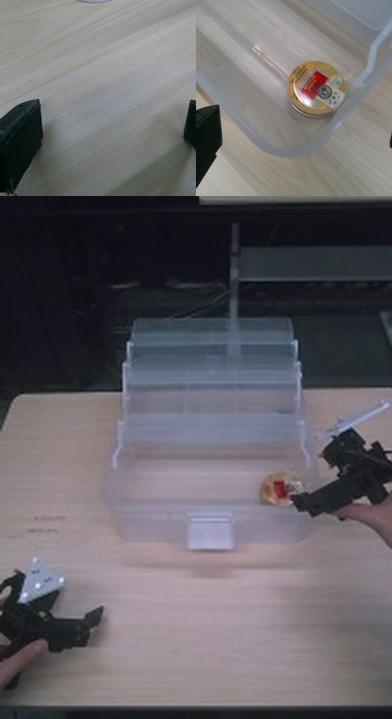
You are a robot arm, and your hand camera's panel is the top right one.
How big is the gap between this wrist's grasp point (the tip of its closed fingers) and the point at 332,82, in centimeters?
11.7

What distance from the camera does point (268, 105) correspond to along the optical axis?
23.1cm

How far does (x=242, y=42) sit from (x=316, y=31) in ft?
0.376

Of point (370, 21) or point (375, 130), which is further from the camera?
point (370, 21)

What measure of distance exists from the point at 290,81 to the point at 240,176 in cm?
12.5

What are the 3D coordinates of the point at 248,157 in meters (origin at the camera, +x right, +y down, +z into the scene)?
(-0.054, 0.070, 0.208)

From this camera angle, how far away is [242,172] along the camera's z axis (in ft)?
0.661

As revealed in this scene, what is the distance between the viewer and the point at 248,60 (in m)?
0.252

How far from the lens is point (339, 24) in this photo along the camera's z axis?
0.927 feet

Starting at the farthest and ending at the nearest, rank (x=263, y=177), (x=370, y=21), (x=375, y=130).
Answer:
(x=370, y=21) → (x=375, y=130) → (x=263, y=177)

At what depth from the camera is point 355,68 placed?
0.258 meters

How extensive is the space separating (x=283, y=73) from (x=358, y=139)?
131 millimetres

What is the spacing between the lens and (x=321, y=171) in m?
0.208

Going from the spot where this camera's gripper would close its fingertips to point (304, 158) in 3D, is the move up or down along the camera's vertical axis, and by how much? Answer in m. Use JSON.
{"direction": "down", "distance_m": 0.064}

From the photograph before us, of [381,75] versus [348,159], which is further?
[381,75]

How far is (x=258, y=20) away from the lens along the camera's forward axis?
0.277 metres

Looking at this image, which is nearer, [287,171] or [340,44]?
[287,171]

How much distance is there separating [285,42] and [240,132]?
145 mm

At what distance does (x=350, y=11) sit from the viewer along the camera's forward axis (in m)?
0.292

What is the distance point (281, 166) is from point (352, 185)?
8.4 cm

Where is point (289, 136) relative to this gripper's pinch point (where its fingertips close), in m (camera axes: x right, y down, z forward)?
(-0.011, 0.039, 0.106)

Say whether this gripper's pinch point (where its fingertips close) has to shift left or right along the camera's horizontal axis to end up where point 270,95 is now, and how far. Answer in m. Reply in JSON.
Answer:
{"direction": "left", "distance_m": 0.037}

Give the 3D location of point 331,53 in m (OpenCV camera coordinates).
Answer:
(0.055, -0.066, 0.264)

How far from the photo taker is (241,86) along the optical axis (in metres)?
0.238

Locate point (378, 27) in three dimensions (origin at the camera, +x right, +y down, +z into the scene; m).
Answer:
(0.134, -0.112, 0.286)

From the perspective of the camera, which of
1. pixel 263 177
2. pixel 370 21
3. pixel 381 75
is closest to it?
pixel 263 177

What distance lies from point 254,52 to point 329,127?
0.149 meters
